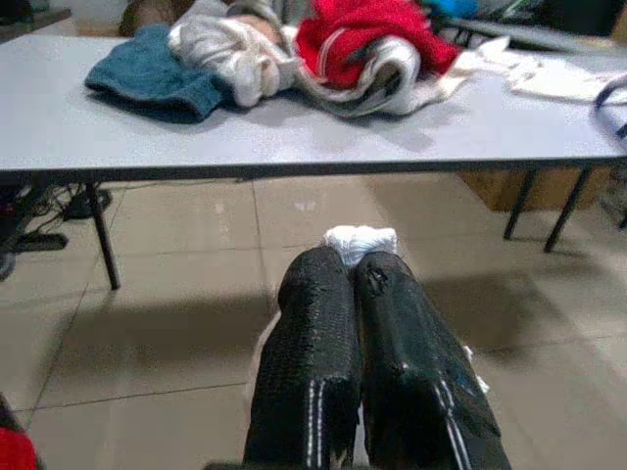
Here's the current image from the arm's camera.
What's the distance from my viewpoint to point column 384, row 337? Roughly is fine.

0.06 metres

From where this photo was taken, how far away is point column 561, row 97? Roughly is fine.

0.66 metres

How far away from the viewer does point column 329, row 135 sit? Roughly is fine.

0.46 metres

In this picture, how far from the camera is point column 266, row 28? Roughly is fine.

0.54 metres

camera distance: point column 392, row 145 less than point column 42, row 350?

Yes

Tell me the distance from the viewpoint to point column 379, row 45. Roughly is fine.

0.47 metres

